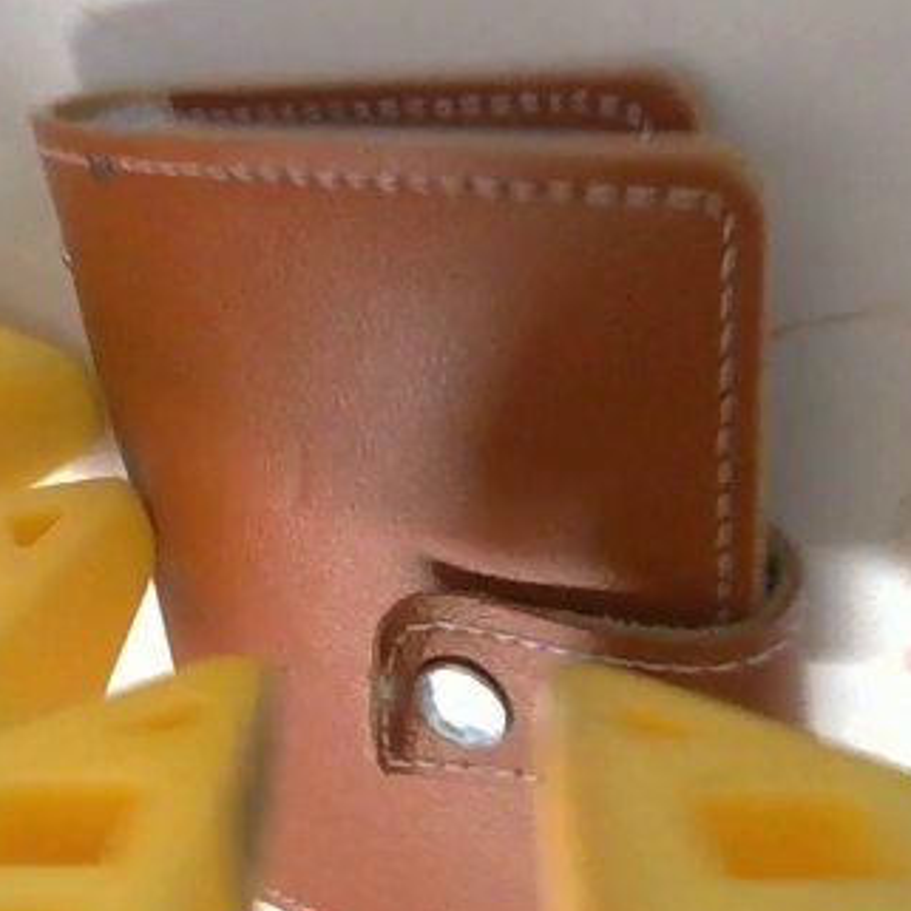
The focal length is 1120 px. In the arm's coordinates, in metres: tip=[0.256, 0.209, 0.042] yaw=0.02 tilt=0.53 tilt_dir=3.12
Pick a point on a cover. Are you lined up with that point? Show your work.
Cover: pixel (458, 705)
Where the gripper would land: (462, 644)
Gap right in the picture ≈ 0.000 m
Gap up in the picture ≈ -0.007 m
Picture right, in the arm's axes = (cos(yaw), sin(yaw)) = (cos(0.02), sin(0.02)) = (1.000, 0.020)
Picture up, in the arm's axes = (-sin(yaw), cos(yaw)) = (-0.020, 1.000)
Move = gap right × picture right + gap up × picture up = 0.000 × (1.000, 0.020) + (-0.007) × (-0.020, 1.000) = (0.000, -0.007) m
Target = tip + move = (0.256, 0.209) + (0.000, -0.007) = (0.256, 0.202) m
Distance to move = √(0.000² + (-0.007)²) = 0.007 m
Lined up (within 0.02 m)? 0.007 < 0.02, so yes
